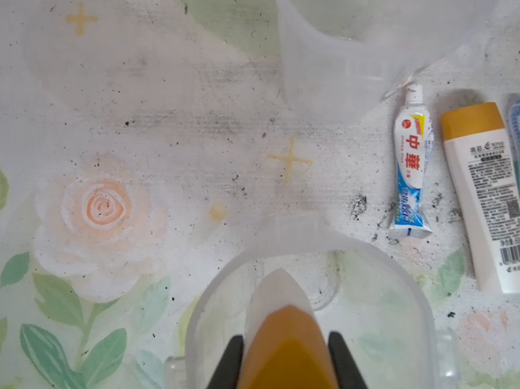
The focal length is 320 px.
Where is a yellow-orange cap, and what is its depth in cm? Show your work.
Position in the image: (473, 119)
Edge pixels: (441, 126), (500, 114)
Size in pixels = √((500 - 441)² + (126 - 114)²) = 60 px
Actual size ≈ 3.9 cm
Distance = focal length × actual size / size in pixels = 320 × 3.9 / 60 = 20.8 cm
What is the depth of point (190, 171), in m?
0.235
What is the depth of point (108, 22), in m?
0.242
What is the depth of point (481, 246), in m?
0.211
